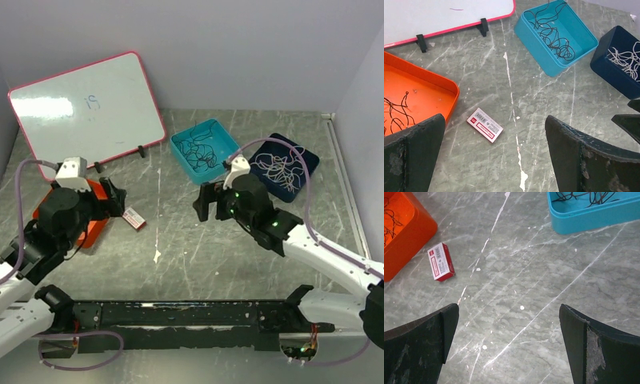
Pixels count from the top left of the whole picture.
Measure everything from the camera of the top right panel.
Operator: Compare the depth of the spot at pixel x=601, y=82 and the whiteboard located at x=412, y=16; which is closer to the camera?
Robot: the whiteboard located at x=412, y=16
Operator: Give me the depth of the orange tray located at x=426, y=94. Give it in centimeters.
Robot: about 34.0 cm
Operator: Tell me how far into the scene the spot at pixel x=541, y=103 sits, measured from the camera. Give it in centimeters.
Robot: about 43.7 cm
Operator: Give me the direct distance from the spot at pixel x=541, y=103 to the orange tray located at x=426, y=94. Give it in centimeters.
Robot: about 26.7 cm
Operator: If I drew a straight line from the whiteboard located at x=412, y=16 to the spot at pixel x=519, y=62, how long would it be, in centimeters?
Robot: about 26.3 cm
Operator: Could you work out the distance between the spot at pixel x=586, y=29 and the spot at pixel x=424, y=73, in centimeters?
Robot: about 46.4 cm
